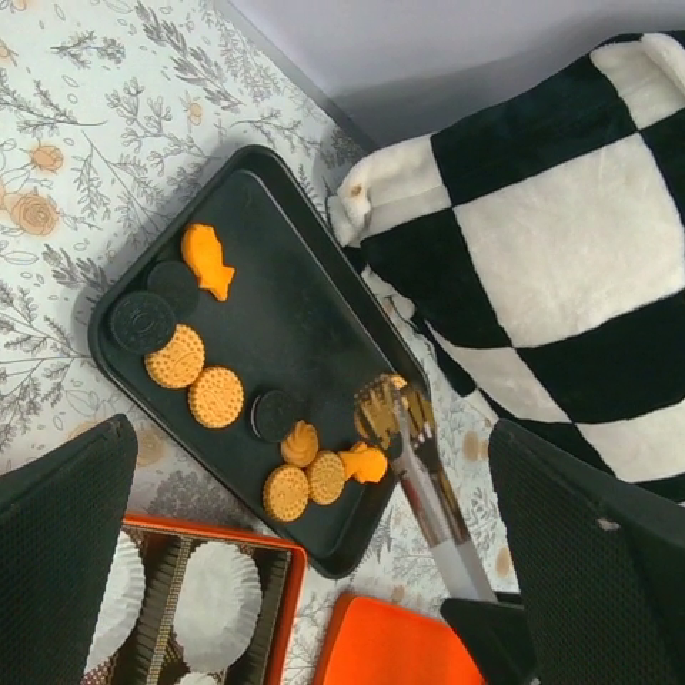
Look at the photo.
### Of two statements, 'the orange fish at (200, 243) is left of the centre' and 'the orange fish is right of the centre', which is true, the first or the second?
The first

### Nudging the dark cookie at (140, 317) so it sits nearer the image's vertical centre line means moving it which way, right or left?
Right

### Which side, right or left, should the arm veer to avoid clipping the dark cookie?
Right

### Because of the orange fish, which side of the frame is the safe lane, right or left?
Right

